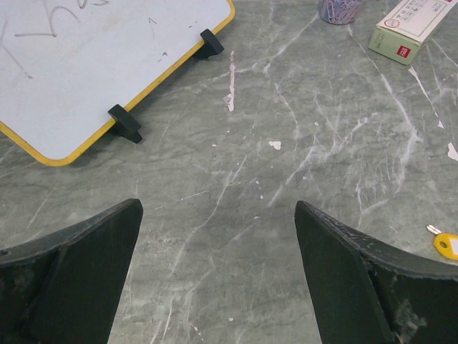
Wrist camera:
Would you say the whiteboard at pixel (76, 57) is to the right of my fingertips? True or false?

False

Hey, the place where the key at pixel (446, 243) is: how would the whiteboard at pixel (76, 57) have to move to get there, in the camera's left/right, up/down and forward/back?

Right 0.327 meters / down 0.170 meters / back 0.038 meters

